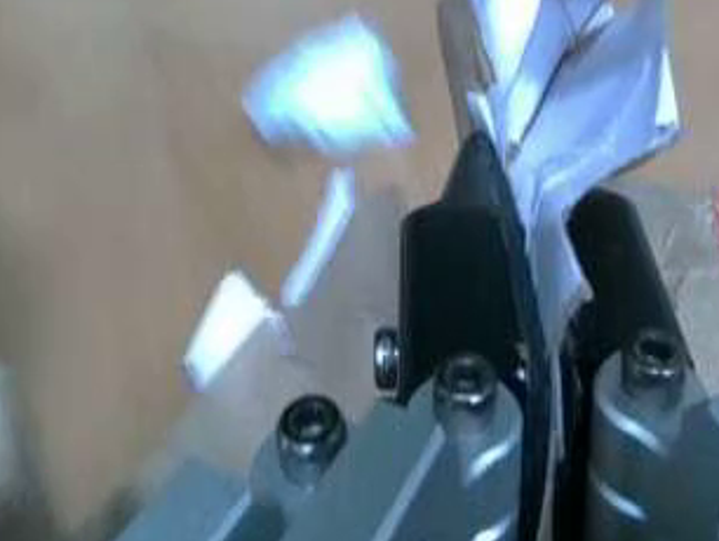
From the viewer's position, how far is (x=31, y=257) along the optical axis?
63.9 cm

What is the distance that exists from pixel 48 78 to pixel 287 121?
28.2cm

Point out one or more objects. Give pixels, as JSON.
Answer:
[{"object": "crumpled white paper", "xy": [576, 50]}]

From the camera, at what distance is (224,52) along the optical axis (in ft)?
2.50

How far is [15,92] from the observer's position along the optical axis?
0.77 m

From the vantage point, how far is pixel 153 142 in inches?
27.46

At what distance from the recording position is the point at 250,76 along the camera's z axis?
2.399 ft

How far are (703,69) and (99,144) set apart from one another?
0.55 metres

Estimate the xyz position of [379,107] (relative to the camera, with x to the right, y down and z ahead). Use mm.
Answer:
(17, -102, 620)

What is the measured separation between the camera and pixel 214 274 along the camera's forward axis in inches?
23.63

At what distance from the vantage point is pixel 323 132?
633mm

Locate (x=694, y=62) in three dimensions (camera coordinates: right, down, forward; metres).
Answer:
(0.303, -0.141, 0.651)

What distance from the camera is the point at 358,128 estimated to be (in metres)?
0.62
